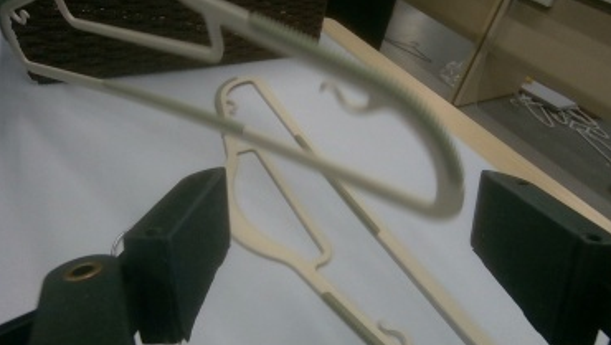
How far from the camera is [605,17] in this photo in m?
1.25

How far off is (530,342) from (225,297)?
230mm

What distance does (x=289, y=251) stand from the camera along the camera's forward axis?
0.959 feet

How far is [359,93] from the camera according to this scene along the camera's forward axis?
19.33 inches

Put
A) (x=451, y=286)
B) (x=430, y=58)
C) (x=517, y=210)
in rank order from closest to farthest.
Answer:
1. (x=517, y=210)
2. (x=451, y=286)
3. (x=430, y=58)

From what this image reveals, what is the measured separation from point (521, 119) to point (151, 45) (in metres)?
2.05

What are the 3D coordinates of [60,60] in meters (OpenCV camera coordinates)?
(-0.270, -0.124, 0.400)

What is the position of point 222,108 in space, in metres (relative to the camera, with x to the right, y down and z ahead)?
(-0.097, -0.075, 0.422)

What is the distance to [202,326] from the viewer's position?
0.24m

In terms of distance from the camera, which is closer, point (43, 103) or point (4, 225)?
point (4, 225)

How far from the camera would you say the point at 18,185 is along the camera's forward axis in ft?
1.00

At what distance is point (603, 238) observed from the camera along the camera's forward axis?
6.5 centimetres

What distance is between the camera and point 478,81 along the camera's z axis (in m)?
1.86

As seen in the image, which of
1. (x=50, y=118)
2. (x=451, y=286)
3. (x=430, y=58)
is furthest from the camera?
(x=430, y=58)

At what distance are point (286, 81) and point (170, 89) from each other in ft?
0.49

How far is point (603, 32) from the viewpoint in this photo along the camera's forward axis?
4.150 ft

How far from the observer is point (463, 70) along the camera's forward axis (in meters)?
1.82

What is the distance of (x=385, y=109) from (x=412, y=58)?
2.04m

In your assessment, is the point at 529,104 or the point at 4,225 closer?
the point at 4,225

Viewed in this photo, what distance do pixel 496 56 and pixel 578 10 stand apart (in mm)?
397

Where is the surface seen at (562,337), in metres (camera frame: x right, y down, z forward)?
(0.052, 0.033, 0.071)

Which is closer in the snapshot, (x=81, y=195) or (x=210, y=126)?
(x=81, y=195)

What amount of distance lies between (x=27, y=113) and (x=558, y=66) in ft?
5.70
